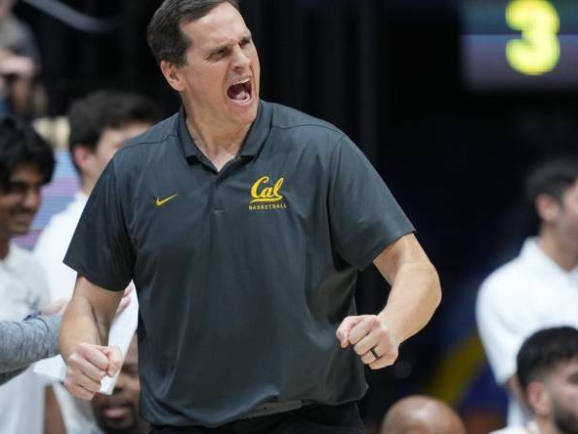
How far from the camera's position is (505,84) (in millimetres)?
15222

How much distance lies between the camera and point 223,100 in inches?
309

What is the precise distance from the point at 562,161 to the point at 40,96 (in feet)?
7.85

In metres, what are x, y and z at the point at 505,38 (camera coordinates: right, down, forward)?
(1.02, -0.84, 14.85)

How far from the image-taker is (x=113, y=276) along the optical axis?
8.06 metres

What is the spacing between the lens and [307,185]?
7.75 m

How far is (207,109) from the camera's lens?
7.94 metres

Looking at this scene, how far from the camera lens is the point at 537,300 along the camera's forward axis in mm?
13222

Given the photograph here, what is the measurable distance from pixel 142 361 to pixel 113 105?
4324 millimetres

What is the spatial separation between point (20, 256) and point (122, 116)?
43.2 inches

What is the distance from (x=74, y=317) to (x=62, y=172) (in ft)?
18.6

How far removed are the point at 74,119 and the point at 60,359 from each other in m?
3.45

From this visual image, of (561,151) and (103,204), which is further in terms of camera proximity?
(561,151)

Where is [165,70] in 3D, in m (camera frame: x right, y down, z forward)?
(-0.32, -0.37, 8.06)

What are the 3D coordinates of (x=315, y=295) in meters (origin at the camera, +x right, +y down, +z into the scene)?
(0.07, 0.19, 7.70)

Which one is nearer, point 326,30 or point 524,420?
point 524,420

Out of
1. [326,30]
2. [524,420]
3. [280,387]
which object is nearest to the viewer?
[280,387]

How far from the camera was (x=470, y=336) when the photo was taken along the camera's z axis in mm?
17636

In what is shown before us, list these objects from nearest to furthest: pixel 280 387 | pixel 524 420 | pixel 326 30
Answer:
1. pixel 280 387
2. pixel 524 420
3. pixel 326 30

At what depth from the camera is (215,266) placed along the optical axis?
25.1ft

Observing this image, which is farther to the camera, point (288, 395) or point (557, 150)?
point (557, 150)

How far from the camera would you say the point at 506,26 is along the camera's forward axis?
14.8m

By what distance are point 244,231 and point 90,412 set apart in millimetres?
4248
